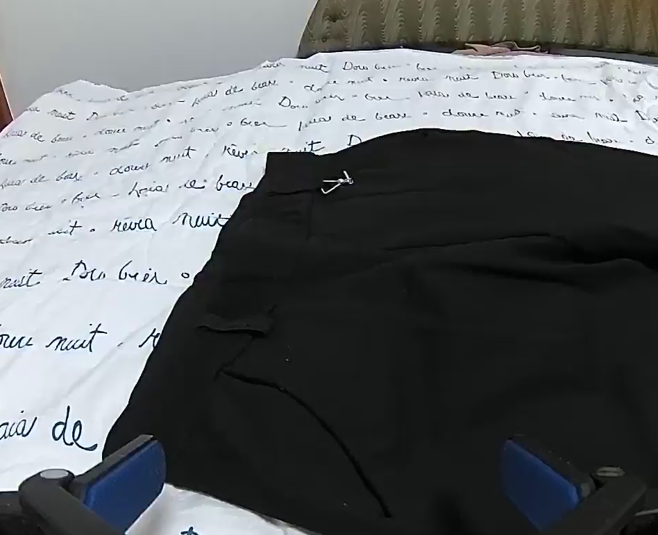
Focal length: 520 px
How far from the camera would you say the spot at pixel 188,83 is?
A) 72 cm B) 45 cm
A) 72 cm

How far from the camera would you say the spot at pixel 419,119 is?
A) 79 cm B) 119 cm C) 52 cm D) 180 cm
C) 52 cm

How far from the camera would you say the spot at pixel 631,198 is?
A) 184 cm B) 104 cm C) 59 cm D) 33 cm
D) 33 cm

How far from the camera would you say the spot at pixel 500,12 is?
A) 64 cm B) 157 cm C) 100 cm
C) 100 cm

